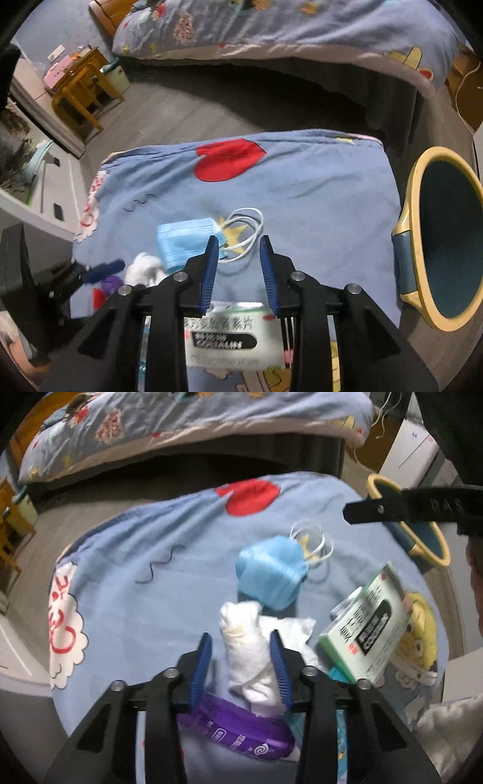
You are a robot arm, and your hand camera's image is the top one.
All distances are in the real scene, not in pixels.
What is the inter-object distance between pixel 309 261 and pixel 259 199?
0.287 ft

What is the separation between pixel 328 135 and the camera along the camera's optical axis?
0.218 meters

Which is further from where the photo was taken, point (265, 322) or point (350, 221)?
point (350, 221)

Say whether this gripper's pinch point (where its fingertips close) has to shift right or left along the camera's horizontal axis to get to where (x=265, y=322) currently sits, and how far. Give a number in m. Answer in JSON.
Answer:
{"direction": "right", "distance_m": 0.022}

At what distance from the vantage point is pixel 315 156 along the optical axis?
0.210m

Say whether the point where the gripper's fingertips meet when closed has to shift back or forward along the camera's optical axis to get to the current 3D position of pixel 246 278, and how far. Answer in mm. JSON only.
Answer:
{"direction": "forward", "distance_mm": 52}

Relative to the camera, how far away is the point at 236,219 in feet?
0.678

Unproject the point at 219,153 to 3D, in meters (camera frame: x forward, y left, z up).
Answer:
(0.234, 0.024, 0.057)

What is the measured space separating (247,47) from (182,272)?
1.752ft

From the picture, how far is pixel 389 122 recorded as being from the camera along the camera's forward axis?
301mm

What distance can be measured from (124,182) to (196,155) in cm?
14.2

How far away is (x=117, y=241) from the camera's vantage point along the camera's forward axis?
233 millimetres

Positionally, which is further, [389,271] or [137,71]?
[137,71]

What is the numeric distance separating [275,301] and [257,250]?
0.121 meters

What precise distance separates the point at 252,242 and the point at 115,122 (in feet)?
3.750

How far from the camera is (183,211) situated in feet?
0.751

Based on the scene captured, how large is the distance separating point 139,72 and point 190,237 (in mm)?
1712

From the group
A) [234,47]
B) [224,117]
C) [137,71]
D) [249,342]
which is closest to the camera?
[249,342]

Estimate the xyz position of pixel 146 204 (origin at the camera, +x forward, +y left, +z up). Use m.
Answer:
(0.246, 0.135, -0.010)

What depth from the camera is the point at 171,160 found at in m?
0.251

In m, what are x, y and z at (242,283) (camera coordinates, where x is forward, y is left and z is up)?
(0.180, -0.004, -0.090)

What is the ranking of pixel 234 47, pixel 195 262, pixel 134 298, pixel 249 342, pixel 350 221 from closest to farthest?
1. pixel 134 298
2. pixel 195 262
3. pixel 249 342
4. pixel 350 221
5. pixel 234 47

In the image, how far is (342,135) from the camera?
0.214 meters

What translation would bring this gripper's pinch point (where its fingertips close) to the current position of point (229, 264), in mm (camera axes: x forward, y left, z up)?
(62, 11, -36)

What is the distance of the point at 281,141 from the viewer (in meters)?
0.225

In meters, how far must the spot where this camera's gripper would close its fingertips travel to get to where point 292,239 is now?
0.078
